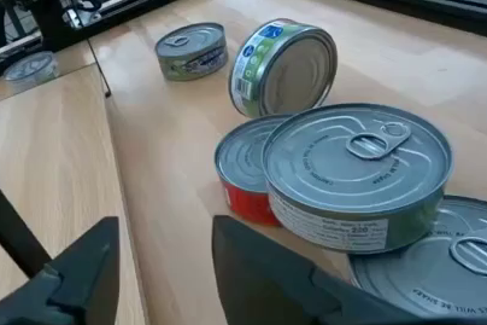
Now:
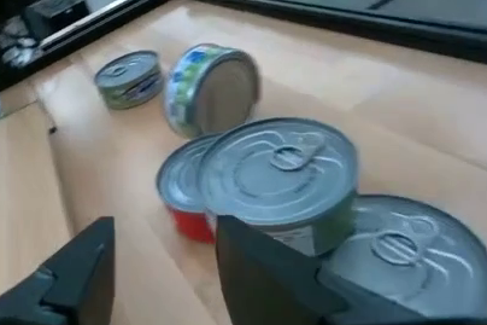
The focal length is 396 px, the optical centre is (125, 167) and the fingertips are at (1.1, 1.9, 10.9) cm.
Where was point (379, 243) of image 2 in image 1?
[459, 248]
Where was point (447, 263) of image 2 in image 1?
out of view
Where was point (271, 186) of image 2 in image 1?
[347, 173]
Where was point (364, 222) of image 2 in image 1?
[444, 225]
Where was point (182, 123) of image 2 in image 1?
[248, 100]
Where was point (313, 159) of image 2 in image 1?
[396, 150]
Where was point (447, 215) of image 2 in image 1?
out of view
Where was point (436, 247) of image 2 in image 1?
out of view
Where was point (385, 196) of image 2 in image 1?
[473, 200]
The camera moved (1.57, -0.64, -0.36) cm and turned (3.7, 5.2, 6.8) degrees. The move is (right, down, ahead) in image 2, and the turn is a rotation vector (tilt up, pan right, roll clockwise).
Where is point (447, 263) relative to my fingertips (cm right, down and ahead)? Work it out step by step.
Same point in image 1: out of view, so can't triangulate
Estimated depth ≈ 18.2 cm
Right of the camera ≈ 15.1 cm
Down from the camera ≈ 4.5 cm
From the fingertips = (right, down, depth) - fingertips = (15.1, 4.5, 18.2) - (1.1, 1.9, 10.9) = (14.0, 2.6, 7.3) cm
Would the fingertips close on that exact spot? no
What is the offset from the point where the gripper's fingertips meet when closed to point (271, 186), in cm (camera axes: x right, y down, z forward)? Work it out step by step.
Same point in image 1: (347, 173)
Lens distortion: small
Without the rotation = (347, 173) rotated by (-3.7, -5.2, -6.8) degrees = (303, 175)
Disparity in x = 303 - 271 = 32 px
Pixels from centre = 303 - 125 = 178 px
Depth = (focal length * move right - pixels from centre * move ahead) / disparity = (396 * 1.57 - 178 * (-0.36)) / 32 = (621.72 - (-64.08)) / 32 = 685.8 / 32 = 21.4 cm
Right of the camera = (x - centre x) * depth / focal length = (271 - 125) * 21.4 / 396 = 7.9 cm
Down from the camera = (y - centre y) * depth / focal length = (186 - 167) * 21.4 / 396 = 1.0 cm
From the fingertips = (right, down, depth) - fingertips = (7.9, 1.0, 21.4) - (1.1, 1.9, 10.9) = (6.8, -0.9, 10.5) cm
Would the fingertips close on that exact spot? no
